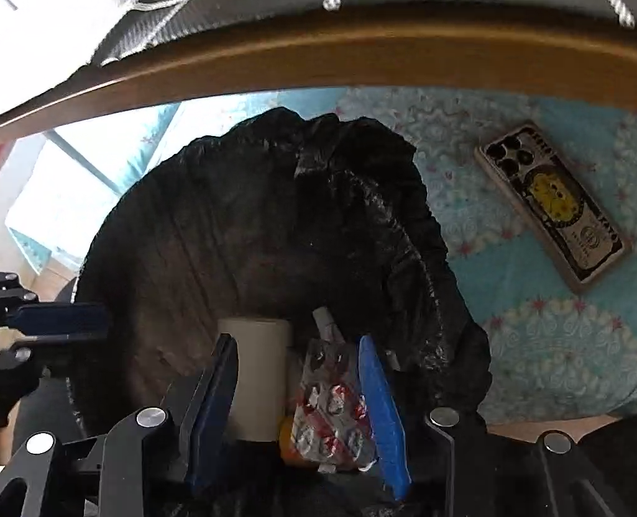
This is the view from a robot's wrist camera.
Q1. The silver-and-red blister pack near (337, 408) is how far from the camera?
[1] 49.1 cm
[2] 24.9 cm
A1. [2]

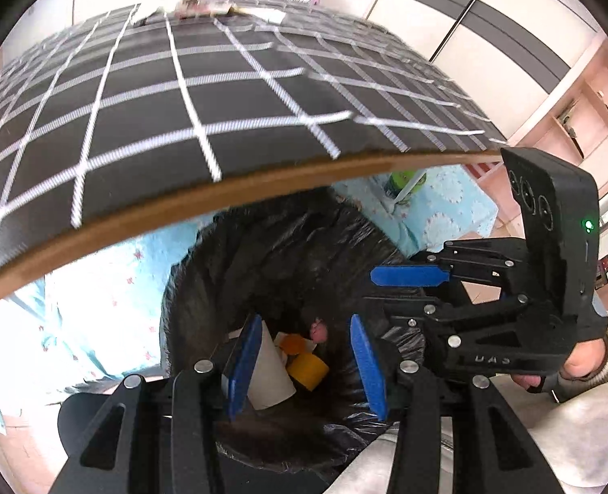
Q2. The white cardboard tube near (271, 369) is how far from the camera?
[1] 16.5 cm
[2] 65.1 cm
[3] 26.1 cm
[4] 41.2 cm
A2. [3]

